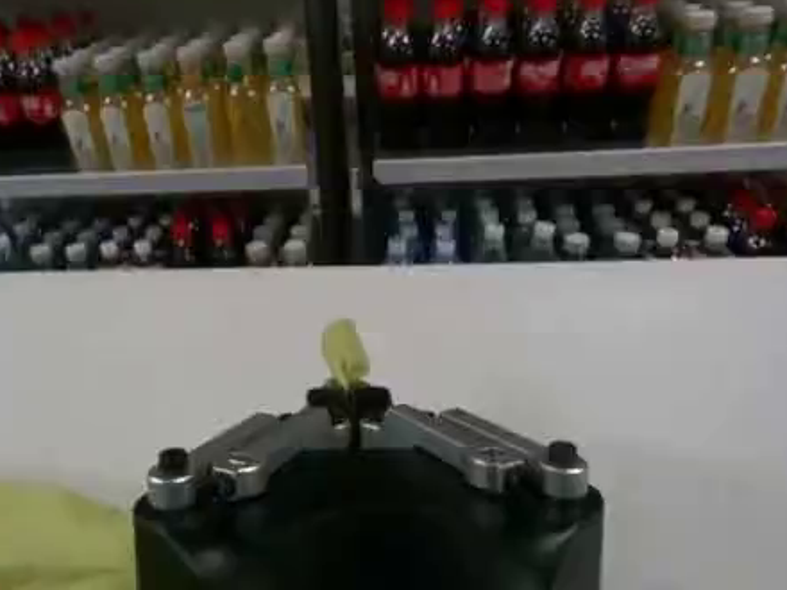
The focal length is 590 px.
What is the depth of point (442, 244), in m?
1.03
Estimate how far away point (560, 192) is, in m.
1.13
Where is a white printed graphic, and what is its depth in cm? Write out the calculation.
Location: (750, 83)
Endpoints: (738, 140), (753, 69)
Apparent size = √((753 - 738)² + (140 - 69)²) = 73 px
Actual size ≈ 10.3 cm
Distance from the camera = focal length × actual size / apparent size = 590 × 10.3 / 73 = 83.2 cm
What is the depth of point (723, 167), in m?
0.88
